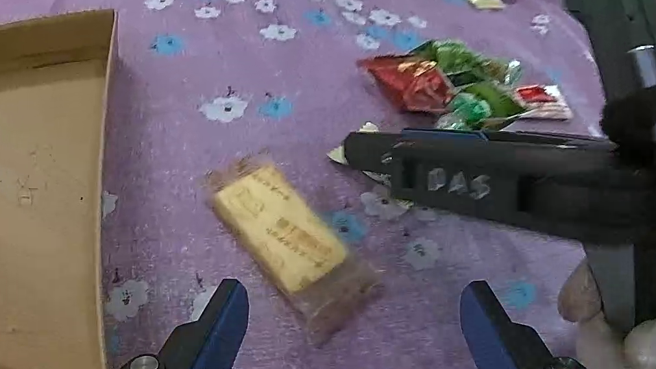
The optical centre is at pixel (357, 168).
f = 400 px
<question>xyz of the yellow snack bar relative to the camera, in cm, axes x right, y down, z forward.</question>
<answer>(-2.9, 2.5, 17.7)</answer>
